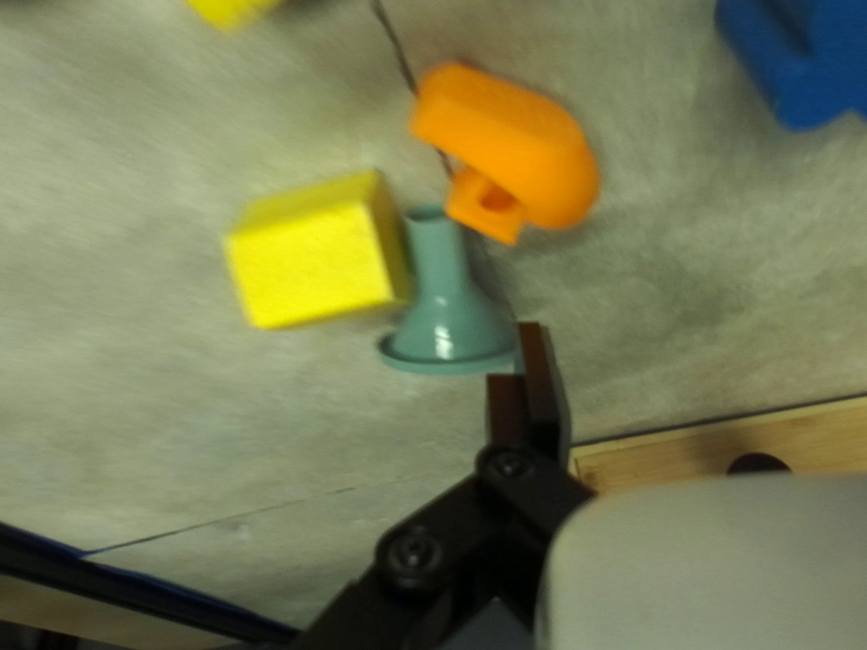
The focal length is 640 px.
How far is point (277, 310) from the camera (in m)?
0.175
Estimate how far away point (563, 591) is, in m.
0.072
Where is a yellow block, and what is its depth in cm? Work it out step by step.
Pixel: (315, 249)
Opposite edges: (231, 269), (400, 234)
Apparent size = sqrt((400 - 231)**2 + (269 - 234)**2) = 173 px
Actual size ~ 4.7 cm
Depth = focal length * actual size / apparent size = 640 * 4.7 / 173 = 17.4 cm
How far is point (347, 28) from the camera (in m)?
0.154
